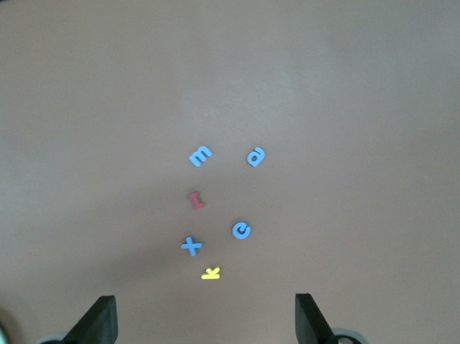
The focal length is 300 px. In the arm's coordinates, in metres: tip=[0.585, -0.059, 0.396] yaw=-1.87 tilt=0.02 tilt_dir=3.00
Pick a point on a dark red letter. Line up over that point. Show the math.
Dark red letter: pixel (197, 199)
Where the gripper would land: (218, 191)
Error right in the image ≈ -0.039 m
Error up in the image ≈ -0.014 m
Image right, in the arm's axes = (cos(yaw), sin(yaw)) = (cos(-1.87), sin(-1.87)) = (-0.295, -0.956)
Image up, in the arm's axes = (-sin(yaw), cos(yaw)) = (0.956, -0.295)
Move = error right × image right + error up × image up = -0.039 × (-0.295, -0.956) + (-0.014) × (0.956, -0.295) = (-0.002, 0.041) m
New position = tip + move = (0.585, -0.059) + (-0.002, 0.041) = (0.583, -0.018) m
Distance to move = √((-0.002)² + 0.041²) = 0.041 m
Lined up to begin with (within 0.02 m)? 0.041 ≥ 0.02, so no
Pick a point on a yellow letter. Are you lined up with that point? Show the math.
Yellow letter: pixel (211, 274)
Where the gripper would land: (218, 191)
Error right in the image ≈ -0.017 m
Error up in the image ≈ -0.159 m
Image right, in the arm's axes = (cos(yaw), sin(yaw)) = (cos(-1.87), sin(-1.87)) = (-0.295, -0.956)
Image up, in the arm's axes = (-sin(yaw), cos(yaw)) = (0.956, -0.295)
Move = error right × image right + error up × image up = -0.017 × (-0.295, -0.956) + (-0.159) × (0.956, -0.295) = (-0.147, 0.063) m
New position = tip + move = (0.585, -0.059) + (-0.147, 0.063) = (0.438, 0.004) m
Distance to move = √((-0.147)² + 0.063²) = 0.160 m
Lined up (within 0.02 m)? 0.160 ≥ 0.02, so no
